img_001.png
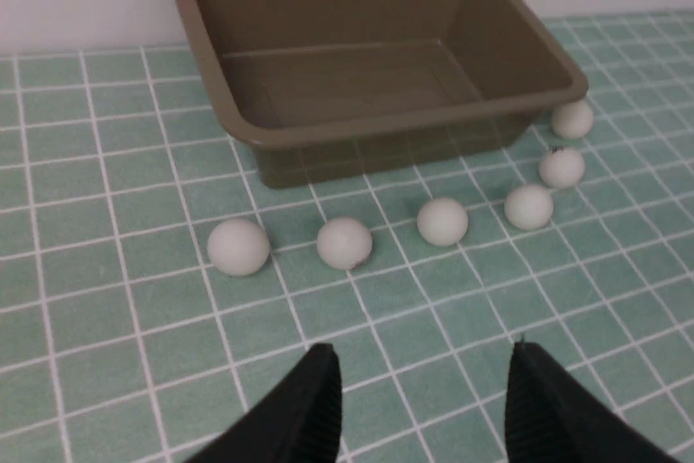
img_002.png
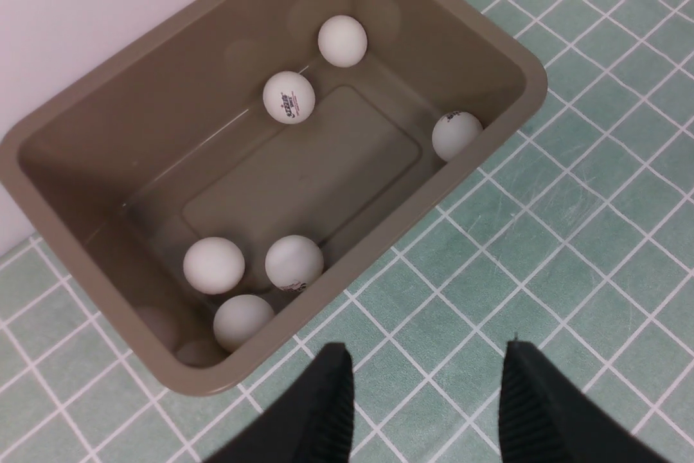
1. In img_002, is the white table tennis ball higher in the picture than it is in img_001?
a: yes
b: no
a: yes
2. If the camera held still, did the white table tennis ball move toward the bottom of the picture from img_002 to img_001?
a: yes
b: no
a: yes
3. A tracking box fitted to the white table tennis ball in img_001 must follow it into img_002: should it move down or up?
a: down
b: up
b: up
